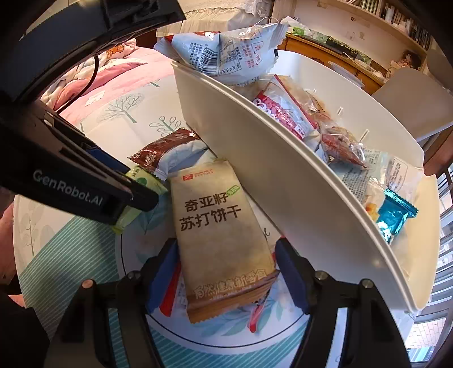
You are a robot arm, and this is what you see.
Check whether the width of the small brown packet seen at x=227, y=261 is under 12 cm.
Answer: Yep.
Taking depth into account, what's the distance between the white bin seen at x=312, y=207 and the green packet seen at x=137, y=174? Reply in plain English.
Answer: The actual distance between the white bin seen at x=312, y=207 and the green packet seen at x=137, y=174 is close to 15.1 cm.
